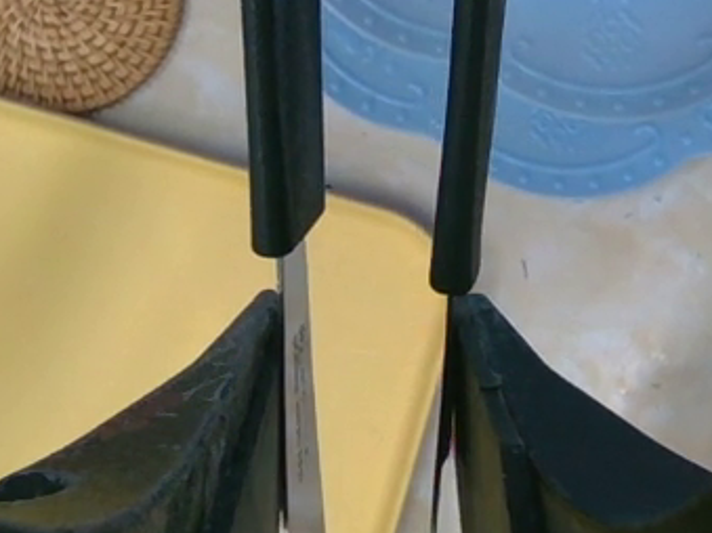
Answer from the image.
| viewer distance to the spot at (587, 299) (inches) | 13.6 |
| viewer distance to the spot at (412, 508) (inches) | 14.4 |
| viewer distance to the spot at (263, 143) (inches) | 4.6 |
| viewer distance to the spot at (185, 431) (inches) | 3.5 |
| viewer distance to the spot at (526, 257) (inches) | 13.6 |
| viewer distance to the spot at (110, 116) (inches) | 14.2 |
